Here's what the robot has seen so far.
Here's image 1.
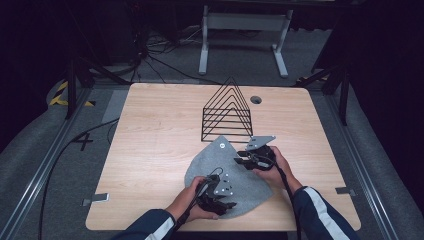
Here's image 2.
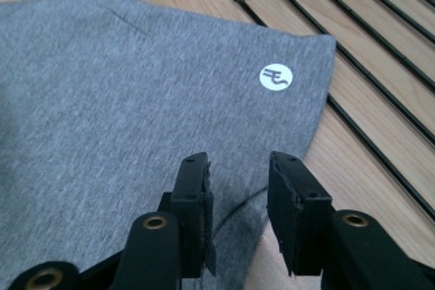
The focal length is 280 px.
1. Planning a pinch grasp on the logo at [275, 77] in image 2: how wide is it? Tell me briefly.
1.8 cm wide.
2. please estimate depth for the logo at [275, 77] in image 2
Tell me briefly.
That's 15.6 cm.
